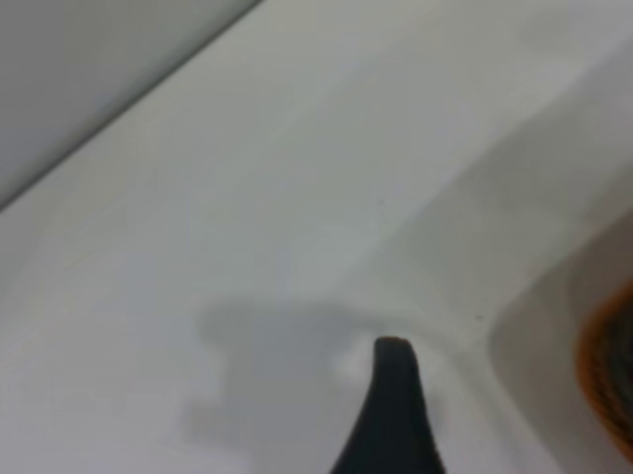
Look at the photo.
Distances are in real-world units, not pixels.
From the spot at pixel [292, 270] to the spot at pixel [541, 159] it is 194 mm.
From the look of it, the spot at pixel [307, 446] is 404 mm from the camera.
From the look of it, the spot at pixel [292, 270] is 421 mm from the camera.
A string stretched from the spot at pixel [307, 446] to the spot at pixel [241, 51] would measure 286 mm.
The straight-line distance between the spot at pixel [87, 139] and the spot at pixel [146, 352] is 173 mm.
